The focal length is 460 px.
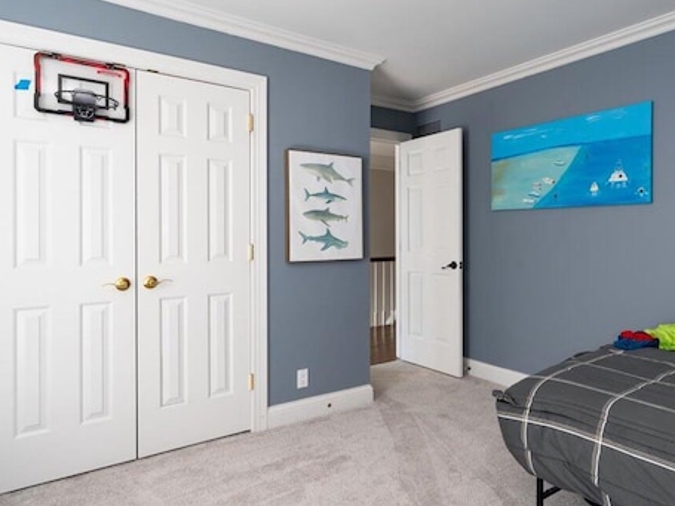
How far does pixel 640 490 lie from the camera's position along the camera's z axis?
1.38m

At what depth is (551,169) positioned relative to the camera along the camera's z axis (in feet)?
10.9

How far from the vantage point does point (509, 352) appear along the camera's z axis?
3713mm

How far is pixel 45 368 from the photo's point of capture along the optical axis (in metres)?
2.50

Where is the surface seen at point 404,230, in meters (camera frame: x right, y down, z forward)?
(0.67, -0.22, 4.54)

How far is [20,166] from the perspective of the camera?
2454 millimetres

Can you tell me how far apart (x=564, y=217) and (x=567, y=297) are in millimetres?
596

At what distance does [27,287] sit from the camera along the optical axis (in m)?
2.47

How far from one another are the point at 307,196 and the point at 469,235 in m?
1.67

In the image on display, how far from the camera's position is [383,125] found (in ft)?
14.8

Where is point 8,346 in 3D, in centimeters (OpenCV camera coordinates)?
(-157, 45, 243)

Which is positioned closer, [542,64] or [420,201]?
[542,64]

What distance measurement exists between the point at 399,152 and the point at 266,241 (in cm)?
204

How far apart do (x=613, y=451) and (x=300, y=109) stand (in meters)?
2.68

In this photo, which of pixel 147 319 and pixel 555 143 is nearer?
pixel 147 319

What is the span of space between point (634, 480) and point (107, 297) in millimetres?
2549

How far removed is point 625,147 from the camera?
112 inches

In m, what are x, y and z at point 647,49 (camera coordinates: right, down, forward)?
(1.98, -1.30, 2.77)

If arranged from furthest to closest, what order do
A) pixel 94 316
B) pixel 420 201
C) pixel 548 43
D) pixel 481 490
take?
pixel 420 201, pixel 548 43, pixel 94 316, pixel 481 490

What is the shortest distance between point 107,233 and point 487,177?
9.42ft

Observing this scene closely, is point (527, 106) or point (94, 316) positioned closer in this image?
point (94, 316)

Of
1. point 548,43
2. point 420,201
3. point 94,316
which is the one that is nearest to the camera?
point 94,316

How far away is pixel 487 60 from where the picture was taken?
345 centimetres
